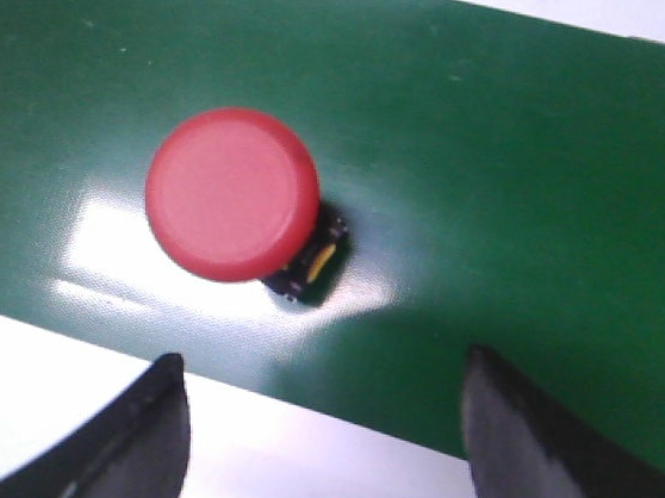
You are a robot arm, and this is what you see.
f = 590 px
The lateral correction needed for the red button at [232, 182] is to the left.
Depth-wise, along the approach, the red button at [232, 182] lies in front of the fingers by 2 cm.
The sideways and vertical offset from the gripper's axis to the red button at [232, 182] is 2 cm left and 4 cm up.
